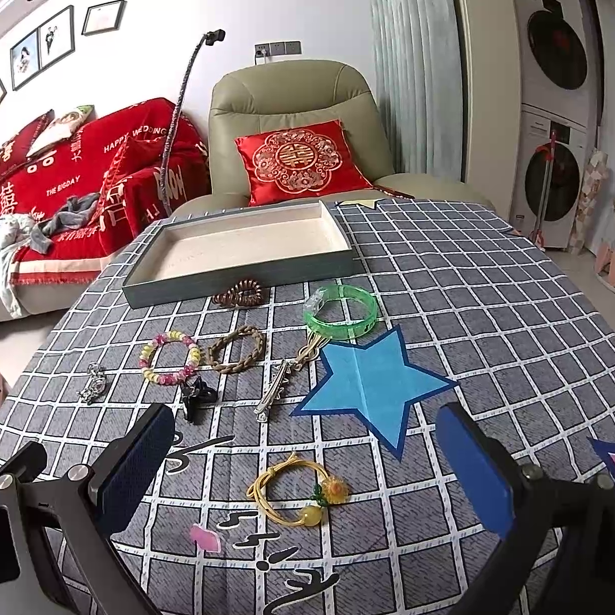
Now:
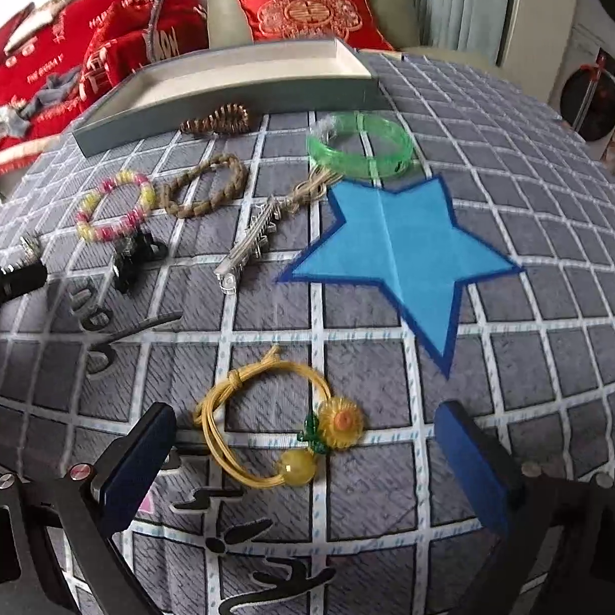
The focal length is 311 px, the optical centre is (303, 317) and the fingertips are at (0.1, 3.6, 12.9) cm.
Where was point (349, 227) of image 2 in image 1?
[334, 377]
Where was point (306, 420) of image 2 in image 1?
[314, 489]
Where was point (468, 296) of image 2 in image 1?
[414, 410]
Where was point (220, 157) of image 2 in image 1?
[245, 328]
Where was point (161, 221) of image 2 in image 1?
[209, 374]
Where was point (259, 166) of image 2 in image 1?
[273, 334]
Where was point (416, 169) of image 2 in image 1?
[381, 325]
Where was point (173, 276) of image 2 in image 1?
[224, 413]
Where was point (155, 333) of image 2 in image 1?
[216, 448]
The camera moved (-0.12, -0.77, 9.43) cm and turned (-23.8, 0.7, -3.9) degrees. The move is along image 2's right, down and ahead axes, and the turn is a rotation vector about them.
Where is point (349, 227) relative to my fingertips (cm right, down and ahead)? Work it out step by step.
Same point in image 1: (334, 377)
Lens distortion: too large to triangulate
Estimated depth ~ 15.8 cm
Right of the camera ~ 2.4 cm
Down from the camera ~ -4.8 cm
Offset = (right, down, depth) - fingertips = (2.4, -4.8, 15.8) - (0.1, 3.6, 12.9) = (2.3, -8.4, 2.9) cm
If I closed now, would that point be between the fingertips? no
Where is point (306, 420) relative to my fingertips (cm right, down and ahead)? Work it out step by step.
Same point in image 1: (314, 489)
Lens distortion: too large to triangulate
Estimated depth ~ 11.3 cm
Right of the camera ~ 0.1 cm
Down from the camera ~ 3.9 cm
Offset = (right, down, depth) - fingertips = (0.1, 3.9, 11.3) - (0.1, 3.6, 12.9) = (0.0, 0.3, -1.6) cm
If I closed now, would that point be between the fingertips? yes
